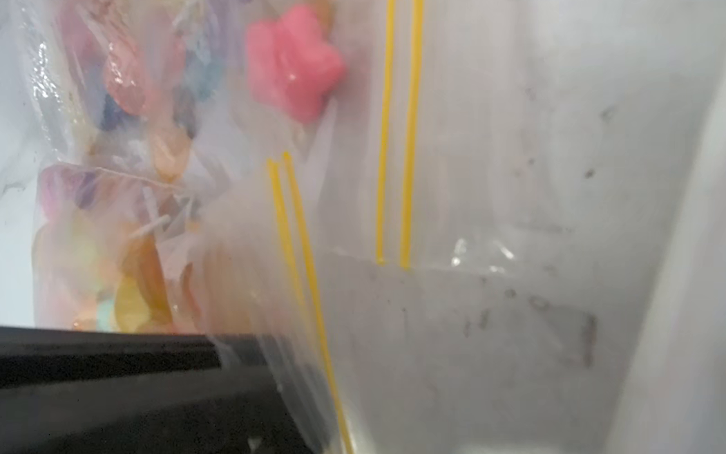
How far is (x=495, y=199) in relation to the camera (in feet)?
0.281

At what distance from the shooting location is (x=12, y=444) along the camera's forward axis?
57 mm

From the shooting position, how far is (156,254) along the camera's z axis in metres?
0.141

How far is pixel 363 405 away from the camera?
4.31 inches

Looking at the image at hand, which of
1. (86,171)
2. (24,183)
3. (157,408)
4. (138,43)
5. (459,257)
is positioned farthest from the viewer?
(24,183)

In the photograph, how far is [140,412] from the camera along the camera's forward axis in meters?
0.069

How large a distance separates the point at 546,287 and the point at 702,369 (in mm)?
23

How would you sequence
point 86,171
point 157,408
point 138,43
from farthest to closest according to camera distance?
point 86,171
point 138,43
point 157,408

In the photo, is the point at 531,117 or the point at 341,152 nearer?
the point at 531,117

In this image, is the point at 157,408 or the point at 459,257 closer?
the point at 157,408

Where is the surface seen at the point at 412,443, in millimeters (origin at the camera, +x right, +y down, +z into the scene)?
(10, 44, 102)

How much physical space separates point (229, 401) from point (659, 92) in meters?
0.081

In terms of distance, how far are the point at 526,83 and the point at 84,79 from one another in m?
0.164

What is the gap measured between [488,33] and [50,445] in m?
0.090

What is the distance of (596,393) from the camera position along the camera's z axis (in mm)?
79

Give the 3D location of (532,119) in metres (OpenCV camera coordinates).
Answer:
(0.028, -0.017, 0.081)

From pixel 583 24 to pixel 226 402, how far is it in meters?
0.082

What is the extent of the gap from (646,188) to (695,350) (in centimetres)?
2.2

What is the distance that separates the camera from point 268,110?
0.371 ft

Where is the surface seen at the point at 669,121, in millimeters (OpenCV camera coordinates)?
(43, -14, 70)

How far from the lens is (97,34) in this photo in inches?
6.19

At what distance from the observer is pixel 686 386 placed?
0.069 meters

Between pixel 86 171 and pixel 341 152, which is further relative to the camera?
pixel 86 171
